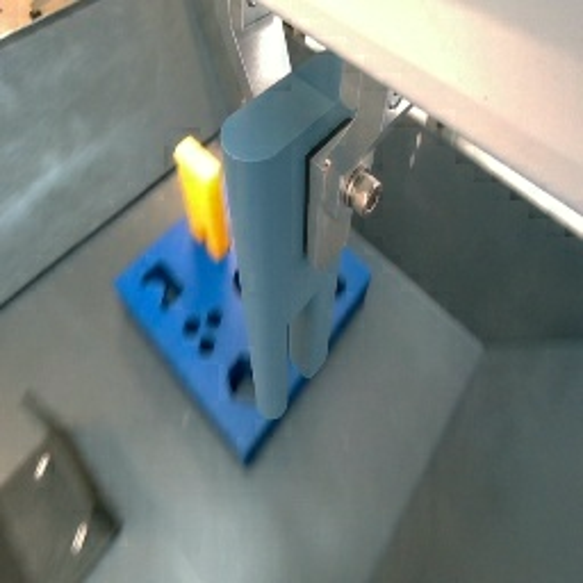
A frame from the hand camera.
Of point (158, 497) and point (78, 237), the one sitting further away is point (78, 237).
Point (78, 237) and point (397, 399) sit about 18.4 inches from each other.
The distance between the lens and point (317, 561) is 14.1 inches.
The real-world distance between point (224, 467) and point (452, 294) is approximately 13.0 inches.
From the viewpoint of this photo, point (397, 399) is 16.9 inches away.
For point (452, 294) versus point (224, 467), closer to the camera is point (224, 467).
The camera sees point (383, 474) at a depth of 15.5 inches.
